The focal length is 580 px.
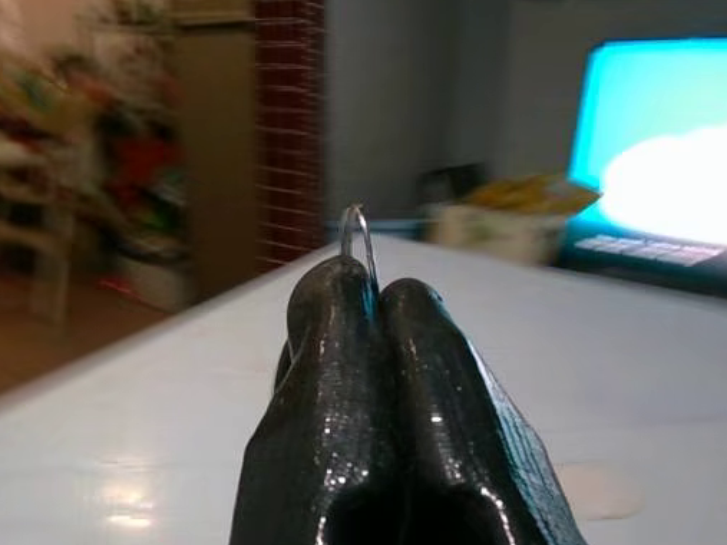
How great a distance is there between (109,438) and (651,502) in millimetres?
338

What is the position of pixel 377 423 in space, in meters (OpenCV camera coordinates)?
(0.001, 0.016, 0.061)

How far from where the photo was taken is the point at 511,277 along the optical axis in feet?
2.746

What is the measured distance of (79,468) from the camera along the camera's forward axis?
1.128ft

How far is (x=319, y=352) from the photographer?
0.069 metres

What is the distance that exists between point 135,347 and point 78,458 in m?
0.151

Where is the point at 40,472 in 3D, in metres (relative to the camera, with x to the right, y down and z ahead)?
(-0.194, 0.120, 0.340)

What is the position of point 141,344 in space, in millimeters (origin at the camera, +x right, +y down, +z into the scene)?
(-195, 64, 501)

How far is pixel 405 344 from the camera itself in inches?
2.88

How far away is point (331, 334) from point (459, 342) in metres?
0.016

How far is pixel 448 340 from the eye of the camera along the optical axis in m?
0.073

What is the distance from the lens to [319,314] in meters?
0.077

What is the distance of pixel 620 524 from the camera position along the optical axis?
324 mm

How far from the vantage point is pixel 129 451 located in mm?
361

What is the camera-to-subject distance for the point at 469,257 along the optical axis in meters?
0.868
